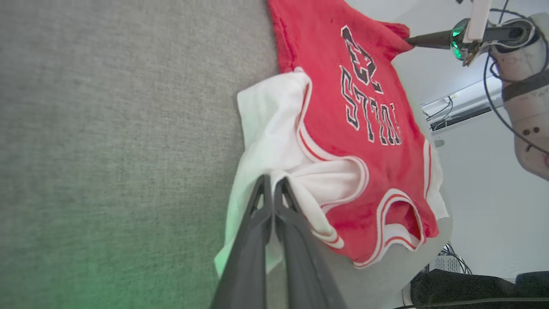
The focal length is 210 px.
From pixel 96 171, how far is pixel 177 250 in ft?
0.17

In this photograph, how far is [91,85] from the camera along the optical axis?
9.6 cm

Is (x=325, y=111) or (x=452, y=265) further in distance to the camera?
(x=452, y=265)

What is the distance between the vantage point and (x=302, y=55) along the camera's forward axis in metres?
0.19

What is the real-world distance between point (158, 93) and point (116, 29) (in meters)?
0.04

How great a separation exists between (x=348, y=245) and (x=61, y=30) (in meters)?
0.23

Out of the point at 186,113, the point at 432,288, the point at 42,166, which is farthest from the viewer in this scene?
the point at 432,288

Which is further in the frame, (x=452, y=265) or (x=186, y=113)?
(x=452, y=265)

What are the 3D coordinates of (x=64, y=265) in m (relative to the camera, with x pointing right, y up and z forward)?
(-0.083, -0.047, 0.080)

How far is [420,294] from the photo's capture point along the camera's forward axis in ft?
2.44

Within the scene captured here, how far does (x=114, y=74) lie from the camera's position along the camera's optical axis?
0.10 meters

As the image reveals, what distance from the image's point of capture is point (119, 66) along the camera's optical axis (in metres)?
0.10

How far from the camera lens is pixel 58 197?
8.2 cm

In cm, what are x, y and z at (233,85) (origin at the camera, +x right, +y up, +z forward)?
(-2.7, 4.2, 14.1)

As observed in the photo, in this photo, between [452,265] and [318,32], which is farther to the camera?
[452,265]

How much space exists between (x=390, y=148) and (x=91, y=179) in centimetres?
28.3

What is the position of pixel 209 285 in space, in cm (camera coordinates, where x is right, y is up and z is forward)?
(-3.4, -7.3, 11.1)

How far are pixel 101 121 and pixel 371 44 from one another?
1.183ft

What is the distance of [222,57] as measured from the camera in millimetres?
141

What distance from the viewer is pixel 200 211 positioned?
0.11m

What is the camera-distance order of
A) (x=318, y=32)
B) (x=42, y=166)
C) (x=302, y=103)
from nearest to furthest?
(x=42, y=166)
(x=302, y=103)
(x=318, y=32)

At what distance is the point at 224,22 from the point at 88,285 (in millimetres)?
167

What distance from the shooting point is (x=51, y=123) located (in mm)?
85
